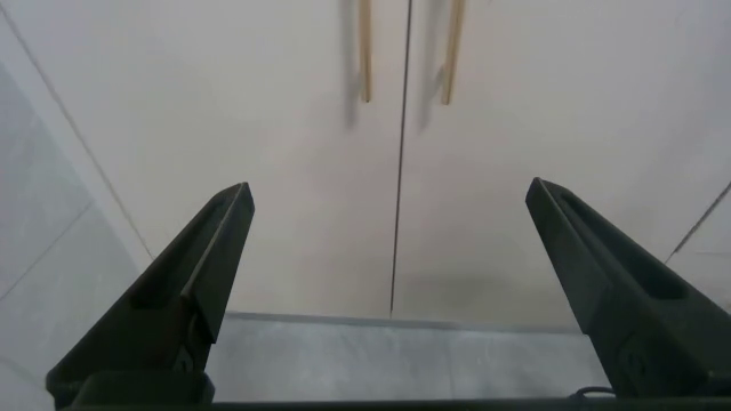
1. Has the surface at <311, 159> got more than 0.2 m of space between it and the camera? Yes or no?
Yes
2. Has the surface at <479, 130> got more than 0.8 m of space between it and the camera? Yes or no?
No
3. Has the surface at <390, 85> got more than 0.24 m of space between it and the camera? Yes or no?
Yes
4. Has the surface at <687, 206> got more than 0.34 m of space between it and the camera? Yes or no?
Yes
